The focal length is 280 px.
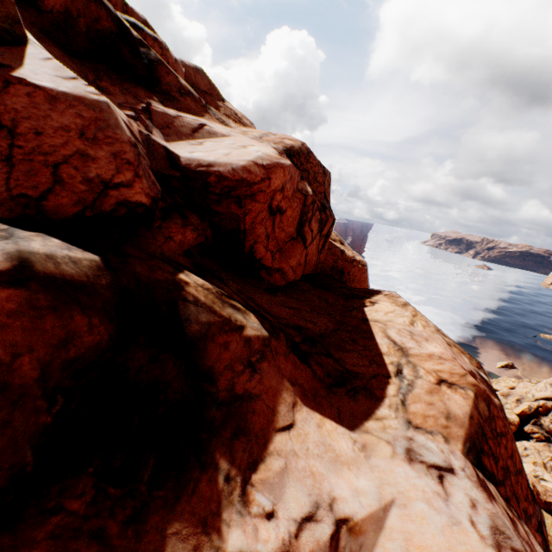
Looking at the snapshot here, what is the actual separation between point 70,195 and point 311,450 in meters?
9.14

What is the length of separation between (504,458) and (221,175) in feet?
43.0

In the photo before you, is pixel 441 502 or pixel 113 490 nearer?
pixel 113 490

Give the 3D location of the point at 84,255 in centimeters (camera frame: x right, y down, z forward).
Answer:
(-400, -42, 575)

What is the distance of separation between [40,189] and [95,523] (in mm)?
7496

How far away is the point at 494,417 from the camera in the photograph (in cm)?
913

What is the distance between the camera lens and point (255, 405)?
712 cm

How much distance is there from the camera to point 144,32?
16.8 metres

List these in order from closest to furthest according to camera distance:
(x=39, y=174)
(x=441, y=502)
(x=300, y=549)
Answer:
(x=300, y=549), (x=441, y=502), (x=39, y=174)

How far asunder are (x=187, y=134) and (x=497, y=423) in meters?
16.5

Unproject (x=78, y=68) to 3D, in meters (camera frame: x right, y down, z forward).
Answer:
(-7.86, -8.24, 10.96)

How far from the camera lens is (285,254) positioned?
1367 centimetres

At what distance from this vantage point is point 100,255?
6.14 meters

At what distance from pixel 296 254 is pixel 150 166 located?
7.60 metres

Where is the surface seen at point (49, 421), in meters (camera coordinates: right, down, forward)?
(-4.05, 2.60, 4.94)

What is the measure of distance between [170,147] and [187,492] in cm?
1108

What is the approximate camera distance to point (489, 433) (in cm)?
862

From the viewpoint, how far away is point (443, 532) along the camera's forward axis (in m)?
5.95

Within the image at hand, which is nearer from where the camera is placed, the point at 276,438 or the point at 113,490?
the point at 113,490

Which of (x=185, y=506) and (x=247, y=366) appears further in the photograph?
(x=247, y=366)

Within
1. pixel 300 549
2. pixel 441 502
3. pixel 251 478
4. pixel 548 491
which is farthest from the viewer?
pixel 548 491

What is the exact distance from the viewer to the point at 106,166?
783cm

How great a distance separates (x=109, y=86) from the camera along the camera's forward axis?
451 inches
